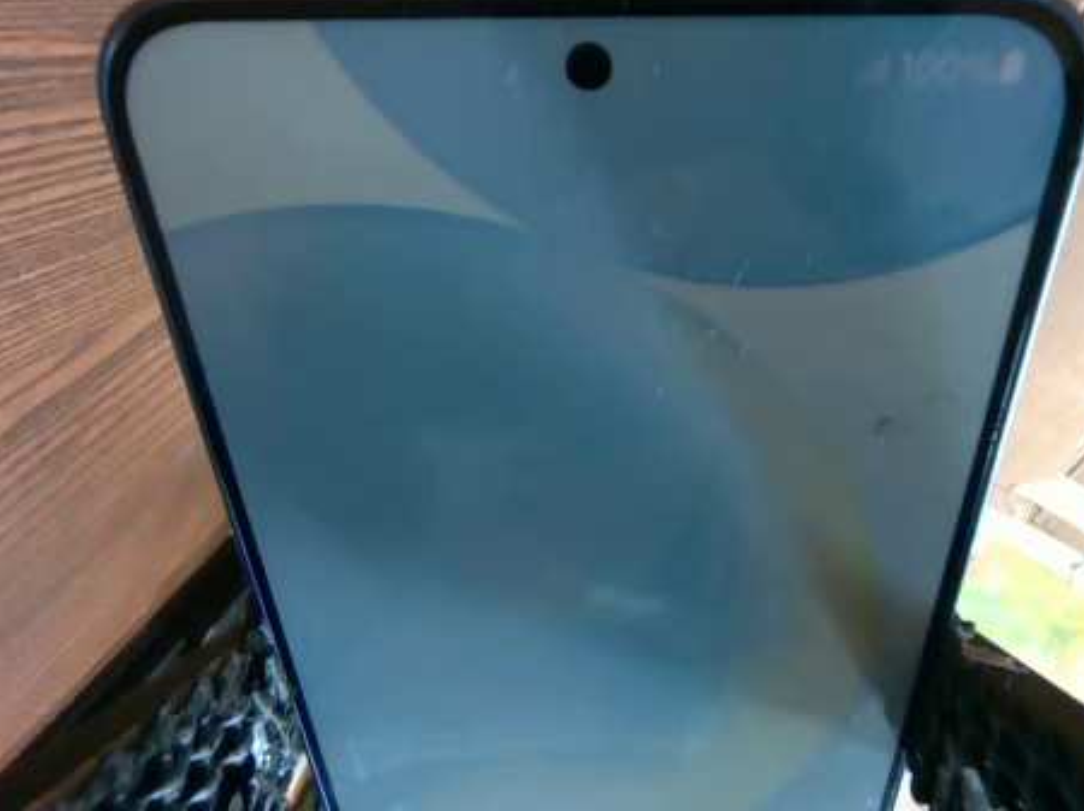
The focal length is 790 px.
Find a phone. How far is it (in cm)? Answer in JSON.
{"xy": [601, 237], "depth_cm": 6.4}
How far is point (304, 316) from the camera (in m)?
0.068
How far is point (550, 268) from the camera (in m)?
0.066
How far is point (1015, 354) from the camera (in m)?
0.069
